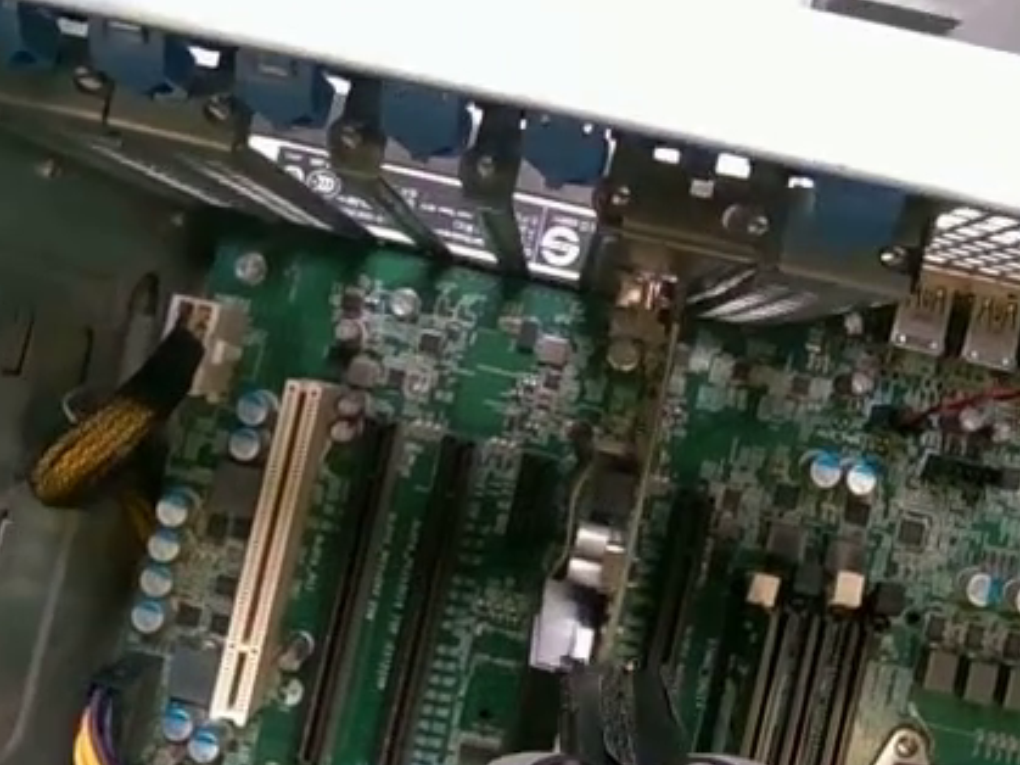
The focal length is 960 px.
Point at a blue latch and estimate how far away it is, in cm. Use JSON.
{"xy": [288, 91], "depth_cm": 13.0}
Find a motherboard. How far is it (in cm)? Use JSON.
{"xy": [456, 483], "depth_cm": 24.0}
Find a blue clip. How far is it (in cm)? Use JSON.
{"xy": [1, 30], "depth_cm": 13.1}
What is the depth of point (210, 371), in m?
0.231
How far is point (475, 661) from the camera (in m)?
0.248
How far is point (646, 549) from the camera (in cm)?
24.8
